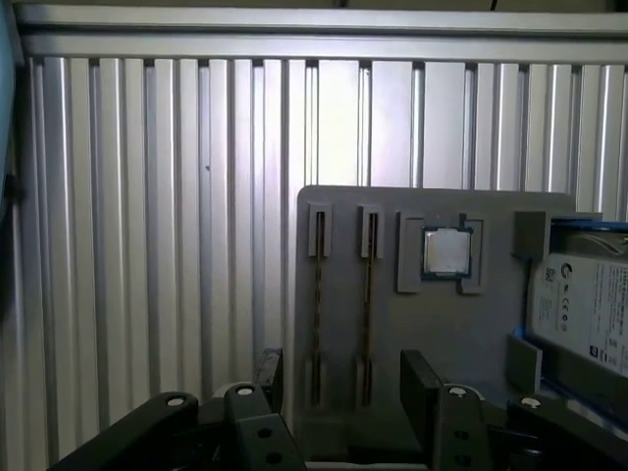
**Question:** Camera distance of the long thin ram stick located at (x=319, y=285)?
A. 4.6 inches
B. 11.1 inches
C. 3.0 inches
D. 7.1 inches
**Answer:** B. 11.1 inches

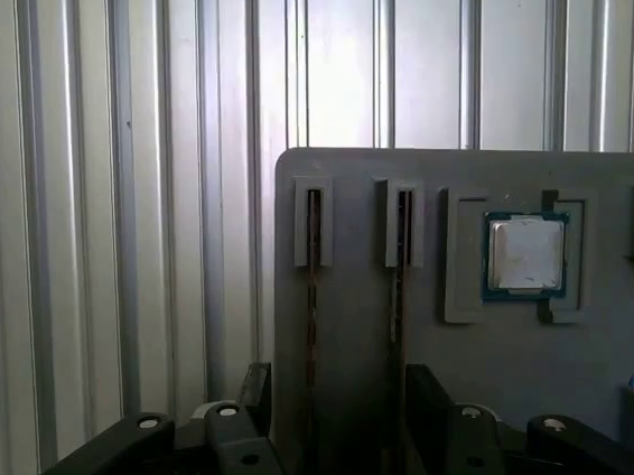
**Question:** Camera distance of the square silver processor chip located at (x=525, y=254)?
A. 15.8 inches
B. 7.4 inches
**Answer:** B. 7.4 inches

